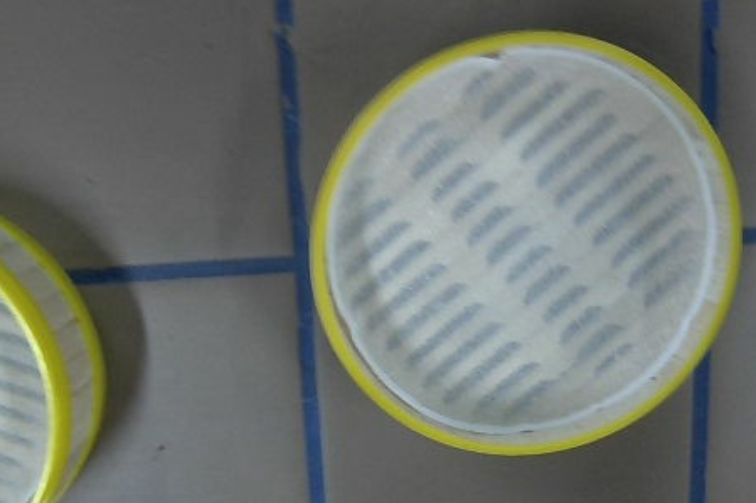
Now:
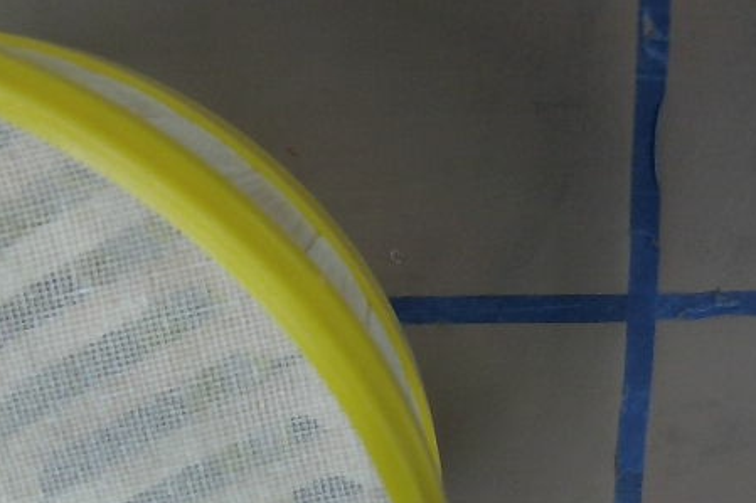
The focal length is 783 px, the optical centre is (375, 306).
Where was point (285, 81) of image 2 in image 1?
[80, 142]
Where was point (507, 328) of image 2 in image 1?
[224, 280]
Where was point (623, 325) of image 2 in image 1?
[292, 275]
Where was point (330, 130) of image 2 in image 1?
[108, 169]
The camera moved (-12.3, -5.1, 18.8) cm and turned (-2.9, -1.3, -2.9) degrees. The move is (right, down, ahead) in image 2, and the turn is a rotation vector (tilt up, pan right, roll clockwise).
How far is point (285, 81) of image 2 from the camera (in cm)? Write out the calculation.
In image 1: (80, 142)
Lens distortion: small
With the camera's turn undone = (80, 142) rotated by (2.9, 1.3, 2.9) degrees = (106, 87)
Parallax in x = 106 − 285 = -179 px
Pixels from centre = 106 − 375 = -269 px
Depth = (focal length × move right − pixels from centre × move ahead) / parallax = (783 × (-12.3) − (-269) × 18.8) / (-179) = (-9630.9 − (-5057.2)) / (-179) = -4573.7 / (-179) = 25.6 cm
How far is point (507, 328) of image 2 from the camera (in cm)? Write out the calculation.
In image 1: (224, 280)
Lens distortion: small
With the camera's turn undone = (224, 280) rotated by (2.9, 1.3, 2.9) degrees = (244, 233)
Parallax in x = 244 − 507 = -263 px
Pixels from centre = 244 − 375 = -131 px
Depth = (focal length × move right − pixels from centre × move ahead) / parallax = (783 × (-12.3) − (-131) × 18.8) / (-263) = (-9630.9 − (-2462.8)) / (-263) = -7168.1 / (-263) = 27.3 cm
